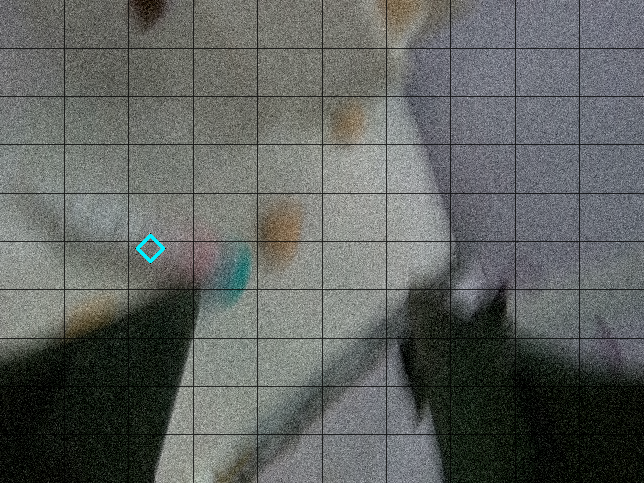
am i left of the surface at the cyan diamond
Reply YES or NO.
NO
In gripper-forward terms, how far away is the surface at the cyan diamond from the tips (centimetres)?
8.9 cm
